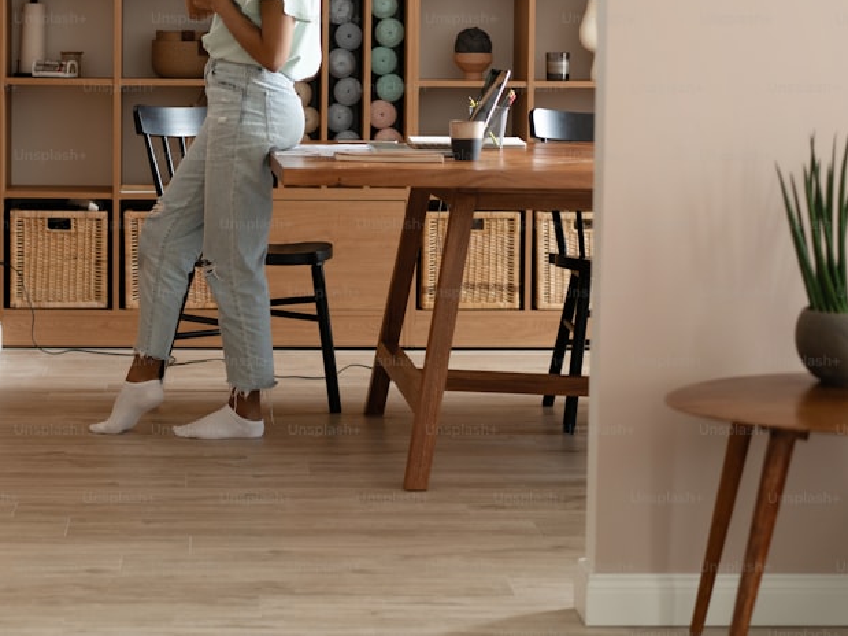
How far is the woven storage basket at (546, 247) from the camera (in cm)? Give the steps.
Edges: (560, 212), (560, 308)
True size ~ 32.6 cm
Size in the image = 308 - 212 = 96 px
Focal length ~ 1520 px
Depth = focal length * true size / size in the image = 1520 * 32.6 / 96 = 516.2 cm
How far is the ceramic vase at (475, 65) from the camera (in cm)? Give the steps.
Edges: (454, 60), (492, 60)
True size ~ 13.5 cm
Size in the image = 492 - 454 = 38 px
Depth = focal length * true size / size in the image = 1520 * 13.5 / 38 = 540.0 cm
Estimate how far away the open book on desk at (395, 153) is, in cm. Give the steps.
Edges: (334, 152), (445, 154)
True size ~ 25.0 cm
Size in the image = sqrt((445 - 334)**2 + (154 - 152)**2) = 111 px
Depth = focal length * true size / size in the image = 1520 * 25.0 / 111 = 342.3 cm
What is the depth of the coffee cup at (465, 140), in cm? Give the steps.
Edges: (467, 119), (467, 161)
True size ~ 9.7 cm
Size in the image = 161 - 119 = 42 px
Depth = focal length * true size / size in the image = 1520 * 9.7 / 42 = 351.0 cm
